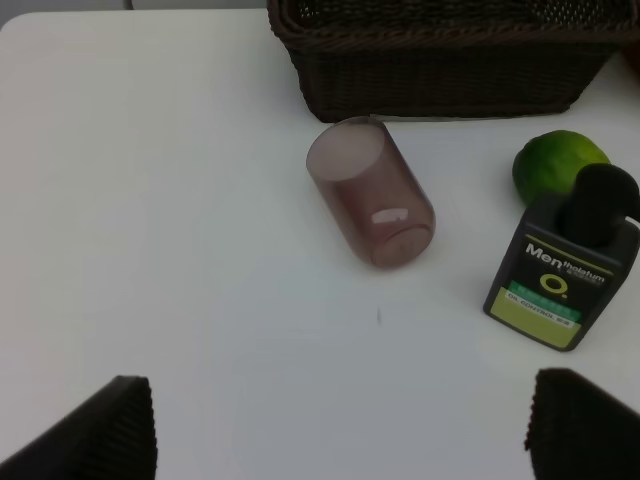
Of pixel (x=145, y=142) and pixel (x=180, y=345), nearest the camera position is pixel (x=180, y=345).
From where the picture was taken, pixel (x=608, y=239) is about 13 inches away.
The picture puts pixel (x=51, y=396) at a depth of 15 inches.
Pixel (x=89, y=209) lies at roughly 19 inches from the camera.
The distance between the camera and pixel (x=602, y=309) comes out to 14 inches.
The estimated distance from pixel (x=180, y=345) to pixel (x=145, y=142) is 8 inches.
